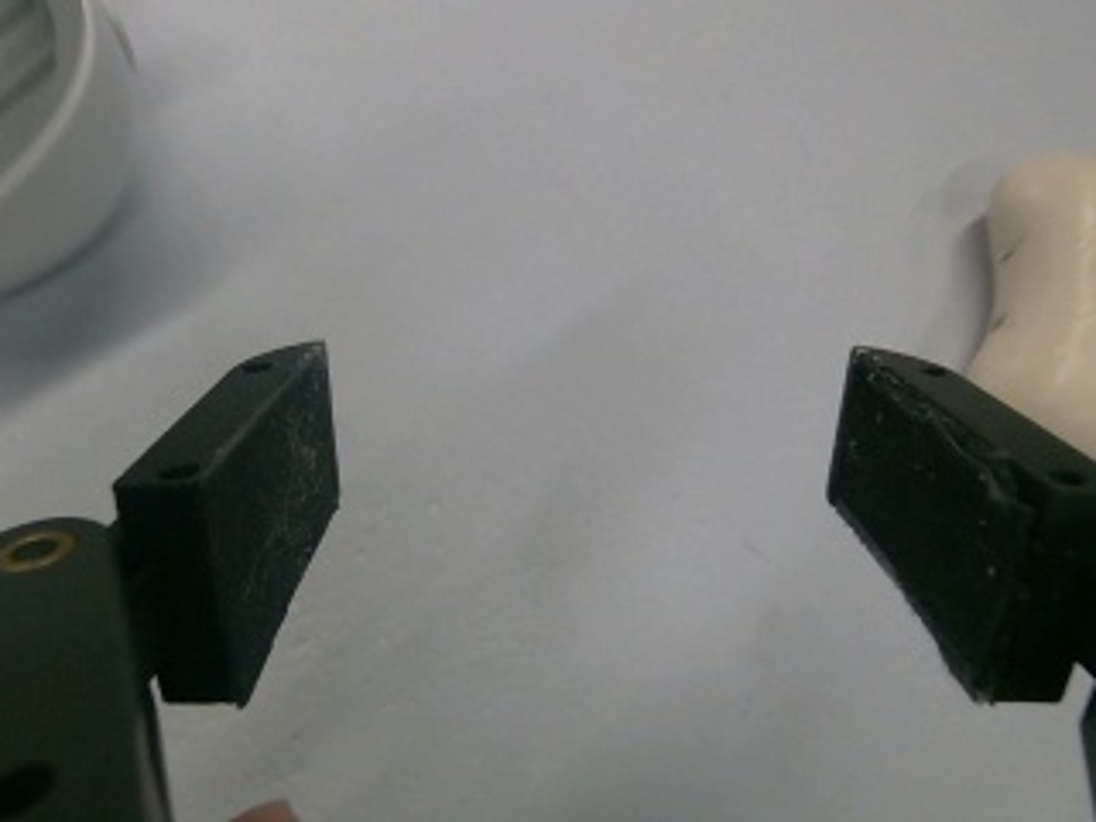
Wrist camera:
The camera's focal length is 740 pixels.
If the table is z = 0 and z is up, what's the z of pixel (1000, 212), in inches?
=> 0.7 inches
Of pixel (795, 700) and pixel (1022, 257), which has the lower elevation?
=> pixel (795, 700)
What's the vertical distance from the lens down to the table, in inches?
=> 6.6 inches
